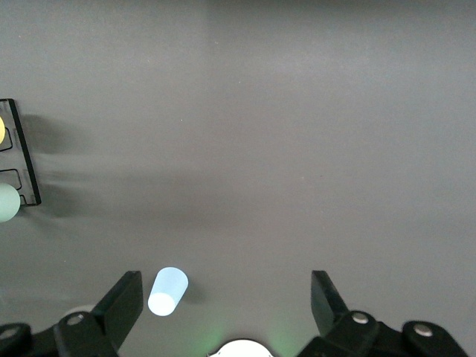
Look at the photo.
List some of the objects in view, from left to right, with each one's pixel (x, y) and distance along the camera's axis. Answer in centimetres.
1. white cylinder: [10, 198]; 53.8 cm
2. black wire rack: [16, 167]; 61.4 cm
3. white round object: [87, 308]; 71.1 cm
4. white cylinder: [170, 284]; 62.4 cm

